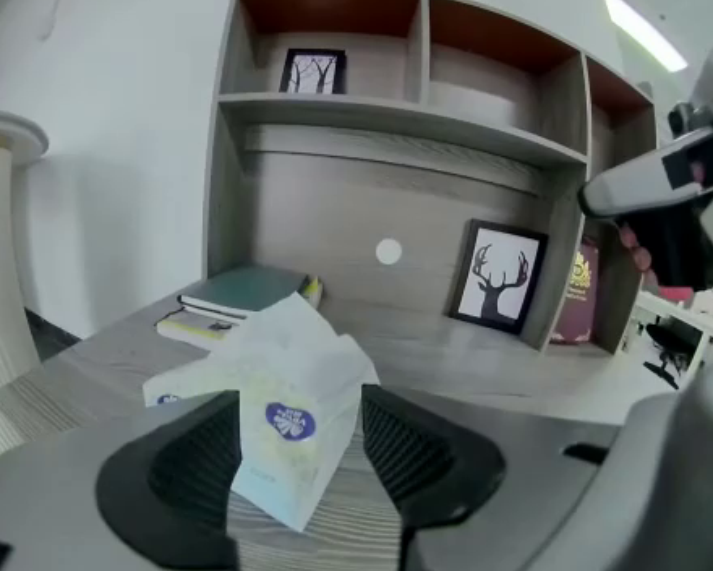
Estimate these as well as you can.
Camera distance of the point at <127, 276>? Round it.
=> 0.48 m
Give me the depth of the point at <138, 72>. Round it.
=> 0.32 m
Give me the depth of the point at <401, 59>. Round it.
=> 0.37 m
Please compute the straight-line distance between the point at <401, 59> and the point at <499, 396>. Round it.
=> 0.58 m
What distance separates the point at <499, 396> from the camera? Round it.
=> 0.29 m
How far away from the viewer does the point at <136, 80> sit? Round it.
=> 0.32 m
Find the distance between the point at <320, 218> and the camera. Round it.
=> 0.46 m
